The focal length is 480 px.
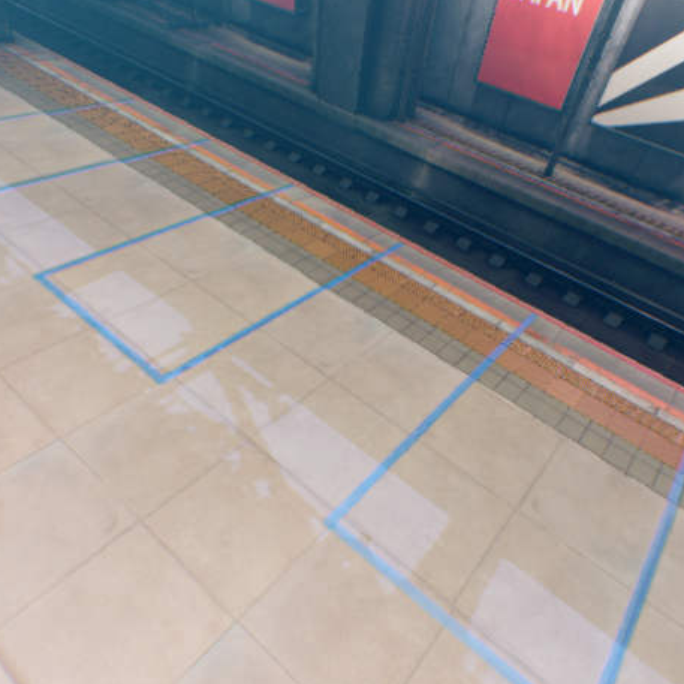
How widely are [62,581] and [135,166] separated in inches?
353

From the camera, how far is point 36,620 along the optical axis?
4.17 metres

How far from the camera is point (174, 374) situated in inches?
257

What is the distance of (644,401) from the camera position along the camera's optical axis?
23.4ft

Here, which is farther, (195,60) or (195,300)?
(195,60)

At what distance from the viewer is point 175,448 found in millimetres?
5661

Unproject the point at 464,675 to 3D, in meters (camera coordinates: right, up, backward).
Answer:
(1.14, -3.11, -4.10)

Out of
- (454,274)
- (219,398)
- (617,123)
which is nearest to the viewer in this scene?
(219,398)

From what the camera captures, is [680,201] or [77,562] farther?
[680,201]

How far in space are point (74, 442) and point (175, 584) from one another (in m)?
2.18

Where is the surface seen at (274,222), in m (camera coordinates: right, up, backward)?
(-1.31, 2.30, -9.86)

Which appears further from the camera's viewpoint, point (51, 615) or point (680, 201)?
point (680, 201)

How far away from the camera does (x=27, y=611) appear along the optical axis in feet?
13.8

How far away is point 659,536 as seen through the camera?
5.38 meters

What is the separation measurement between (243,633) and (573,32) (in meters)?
14.4

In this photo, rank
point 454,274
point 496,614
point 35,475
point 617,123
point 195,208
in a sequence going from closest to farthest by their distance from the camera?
1. point 496,614
2. point 35,475
3. point 454,274
4. point 195,208
5. point 617,123

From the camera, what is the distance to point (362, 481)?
5.57 m

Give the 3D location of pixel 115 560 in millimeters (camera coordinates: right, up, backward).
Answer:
(-2219, -2170, -4619)

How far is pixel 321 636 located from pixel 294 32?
19.8 metres

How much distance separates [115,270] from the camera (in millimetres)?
8100

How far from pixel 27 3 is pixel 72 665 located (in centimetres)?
2833

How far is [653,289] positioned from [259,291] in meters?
9.28

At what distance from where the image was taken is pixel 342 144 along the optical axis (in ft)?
50.9
